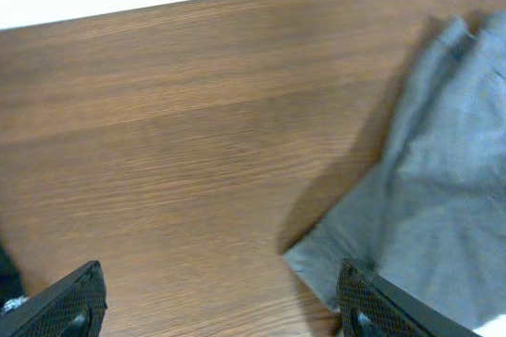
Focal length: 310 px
- Check whether the grey cloth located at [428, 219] sits less than 0.47 metres away from the jaw tips.
= Yes.
